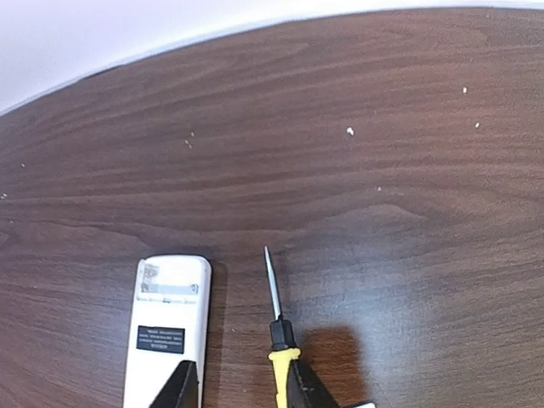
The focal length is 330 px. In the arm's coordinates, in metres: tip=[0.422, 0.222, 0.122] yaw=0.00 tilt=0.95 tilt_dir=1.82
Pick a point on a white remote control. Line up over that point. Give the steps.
White remote control: pixel (172, 285)
Where the gripper would land: (301, 367)
Offset right in the picture ≈ -0.081 m
Offset up in the picture ≈ 0.056 m
Picture right, in the arm's axes = (cos(yaw), sin(yaw)) = (cos(0.00), sin(0.00)) = (1.000, 0.000)
Picture up, in the arm's axes = (-sin(yaw), cos(yaw)) = (0.000, 1.000)
Move = offset right × picture right + offset up × picture up = -0.081 × (1.000, 0.000) + 0.056 × (0.000, 1.000) = (-0.081, 0.056) m
Goal = tip + move = (0.422, 0.222) + (-0.081, 0.056) = (0.341, 0.278) m
Length of the move = √((-0.081)² + 0.056²) = 0.098 m
Already lined up (within 0.02 m)? 0.098 ≥ 0.02, so no
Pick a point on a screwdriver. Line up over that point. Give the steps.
Screwdriver: pixel (285, 351)
Where the gripper would land: (301, 367)
Offset right in the picture ≈ -0.005 m
Offset up in the picture ≈ 0.011 m
Picture right, in the arm's axes = (cos(yaw), sin(yaw)) = (cos(0.00), sin(0.00)) = (1.000, 0.000)
Picture up, in the arm's axes = (-sin(yaw), cos(yaw)) = (0.000, 1.000)
Move = offset right × picture right + offset up × picture up = -0.005 × (1.000, 0.000) + 0.011 × (0.000, 1.000) = (-0.005, 0.011) m
Goal = tip + move = (0.422, 0.222) + (-0.005, 0.011) = (0.417, 0.233) m
Length of the move = √((-0.005)² + 0.011²) = 0.012 m
Already lined up (within 0.02 m)? 0.012 < 0.02, so yes
